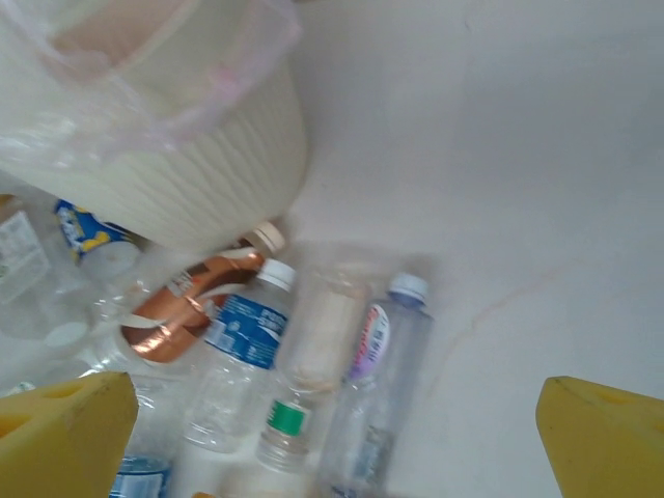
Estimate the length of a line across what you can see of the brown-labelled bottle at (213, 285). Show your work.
Real size ≈ 16.2 cm
Edges: (135, 351), (278, 232)
Size in the image = √((278 − 135)² + (351 − 232)²) = 186 px
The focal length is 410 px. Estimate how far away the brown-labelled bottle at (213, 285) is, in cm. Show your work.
Distance = focal length × real size / size in the image = 410 × 16.2 / 186 = 35.7 cm
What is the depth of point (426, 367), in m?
0.354
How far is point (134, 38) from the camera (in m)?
0.402
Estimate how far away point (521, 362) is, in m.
0.342
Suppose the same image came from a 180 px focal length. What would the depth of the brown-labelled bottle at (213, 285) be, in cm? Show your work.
Distance = focal length × real size / size in the image = 180 × 16.2 / 186 = 15.7 cm
